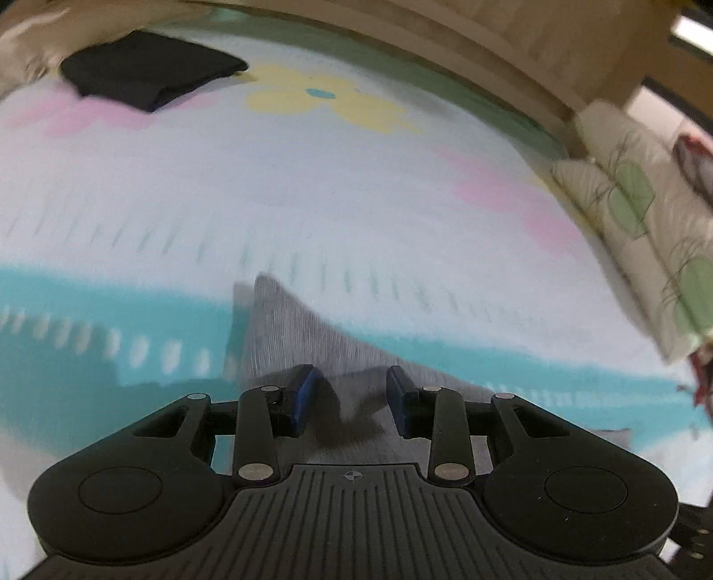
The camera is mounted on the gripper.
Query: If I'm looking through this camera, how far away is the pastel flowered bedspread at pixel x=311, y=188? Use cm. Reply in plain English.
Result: It's roughly 27.6 centimetres from the lens.
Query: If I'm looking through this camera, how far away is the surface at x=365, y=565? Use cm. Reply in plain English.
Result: It's roughly 3.9 centimetres from the lens.
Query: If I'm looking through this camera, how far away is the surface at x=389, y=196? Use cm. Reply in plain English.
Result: It's roughly 31.0 centimetres from the lens.
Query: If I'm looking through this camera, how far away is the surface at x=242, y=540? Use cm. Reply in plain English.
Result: It's roughly 4.2 centimetres from the lens.
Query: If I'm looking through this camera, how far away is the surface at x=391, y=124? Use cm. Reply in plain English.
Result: It's roughly 43.6 centimetres from the lens.
